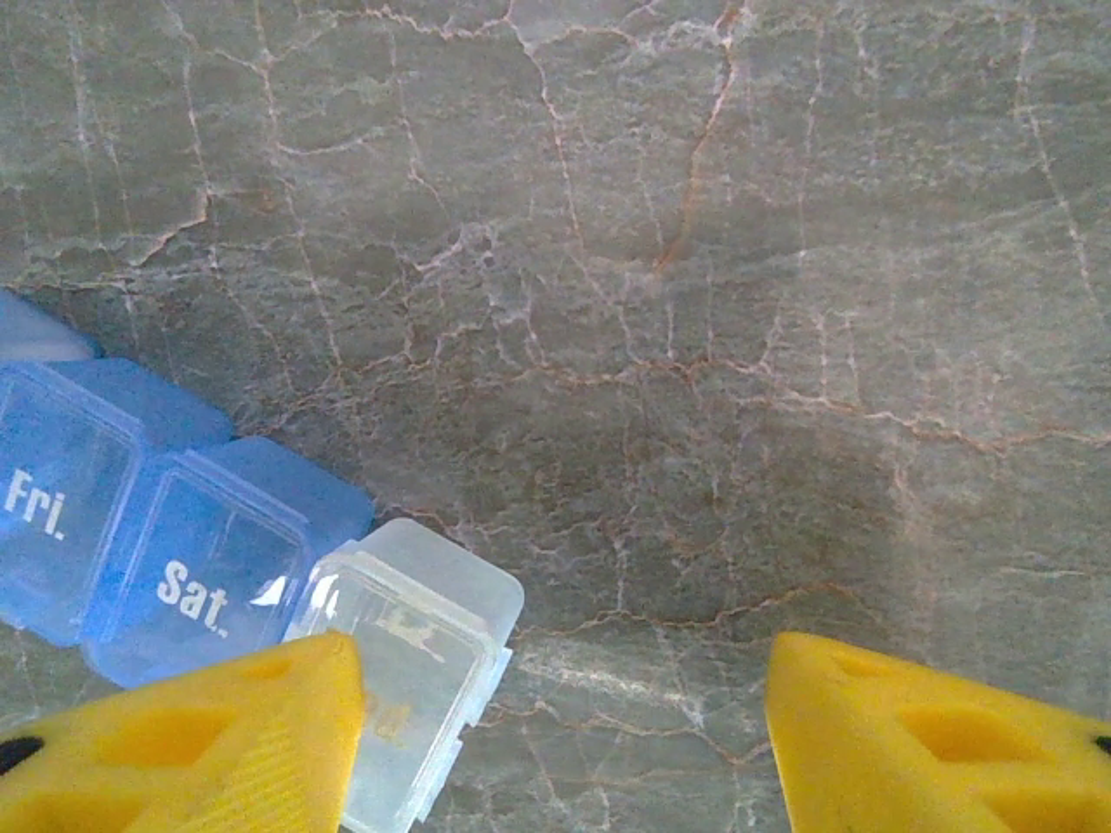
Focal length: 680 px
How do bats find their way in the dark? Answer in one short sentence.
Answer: Many bats make high-pitched sounds and listen for the echoes.
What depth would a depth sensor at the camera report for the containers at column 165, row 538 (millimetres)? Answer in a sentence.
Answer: From the lens, the containers at column 165, row 538 is about 97 millimetres away.
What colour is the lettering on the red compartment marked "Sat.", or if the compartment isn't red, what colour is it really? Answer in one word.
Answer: Blue
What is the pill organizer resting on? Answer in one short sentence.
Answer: It is resting on a grey-green stone-like surface with pale and rusty veins.
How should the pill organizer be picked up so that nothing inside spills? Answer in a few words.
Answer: Gently, keeping the lids closed
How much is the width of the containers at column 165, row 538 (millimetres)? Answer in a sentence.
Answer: A grasp on the containers at column 165, row 538 requires a jaw opening of about 29 millimetres.
